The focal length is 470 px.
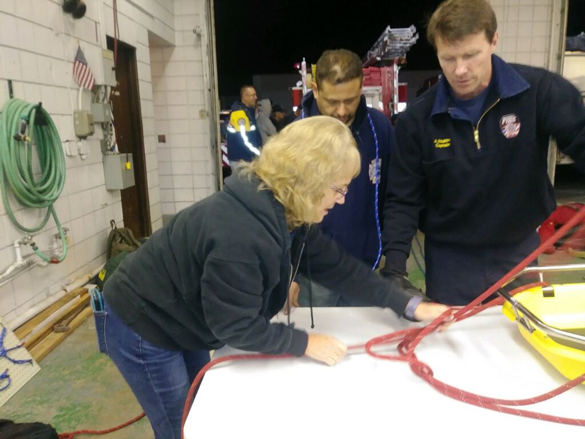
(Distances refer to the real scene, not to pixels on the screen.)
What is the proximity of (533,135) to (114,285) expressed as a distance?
1235 mm

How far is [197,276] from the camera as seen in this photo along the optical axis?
1.04 m

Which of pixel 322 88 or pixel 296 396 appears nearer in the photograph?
pixel 296 396

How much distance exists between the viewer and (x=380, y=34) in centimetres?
1102

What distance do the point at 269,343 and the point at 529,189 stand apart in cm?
94

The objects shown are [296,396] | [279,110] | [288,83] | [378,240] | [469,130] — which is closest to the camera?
[296,396]

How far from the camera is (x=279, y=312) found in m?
1.36

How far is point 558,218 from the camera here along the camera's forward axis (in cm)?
437

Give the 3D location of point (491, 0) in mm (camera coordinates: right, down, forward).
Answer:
(2269, -2491, 5410)

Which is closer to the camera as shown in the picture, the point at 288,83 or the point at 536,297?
the point at 536,297

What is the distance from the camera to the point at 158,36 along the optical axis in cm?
509

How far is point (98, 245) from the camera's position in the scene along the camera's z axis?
369 centimetres

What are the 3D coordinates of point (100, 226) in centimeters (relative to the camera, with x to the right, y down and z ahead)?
(-151, 5, 373)

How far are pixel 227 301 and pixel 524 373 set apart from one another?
65 cm

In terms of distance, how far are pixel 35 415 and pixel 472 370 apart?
195 cm

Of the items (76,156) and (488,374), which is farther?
(76,156)

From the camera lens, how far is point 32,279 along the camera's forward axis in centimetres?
287

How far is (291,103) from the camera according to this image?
554 inches

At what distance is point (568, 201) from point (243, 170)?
651 centimetres

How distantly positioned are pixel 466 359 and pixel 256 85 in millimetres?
13722

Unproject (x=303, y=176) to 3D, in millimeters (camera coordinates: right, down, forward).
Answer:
(23, -89, 993)

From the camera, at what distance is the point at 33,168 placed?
2865 millimetres

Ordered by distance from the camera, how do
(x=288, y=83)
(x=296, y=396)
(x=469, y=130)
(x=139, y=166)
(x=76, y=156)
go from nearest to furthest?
(x=296, y=396), (x=469, y=130), (x=76, y=156), (x=139, y=166), (x=288, y=83)
